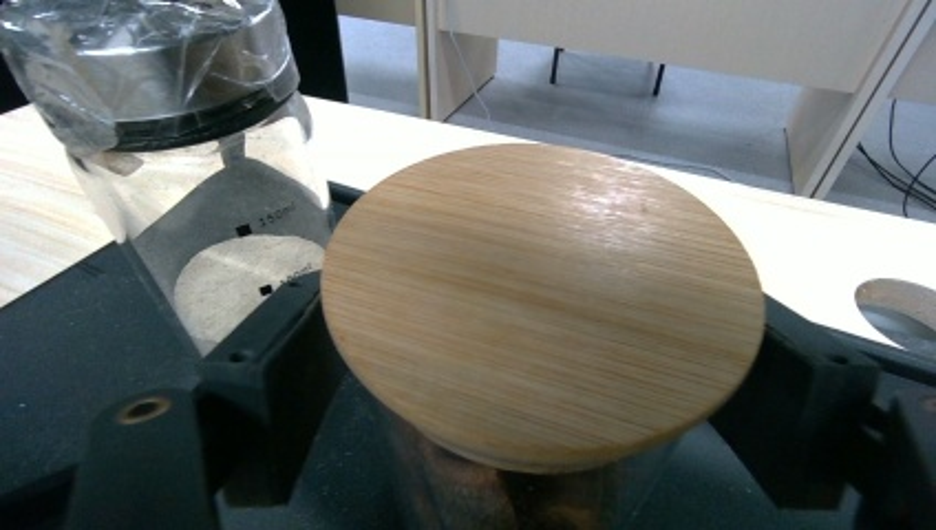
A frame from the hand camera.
Measured across, the wooden lid comes to 2.1 in.
The distance between the lens and the wooden lid is 2.4 in.
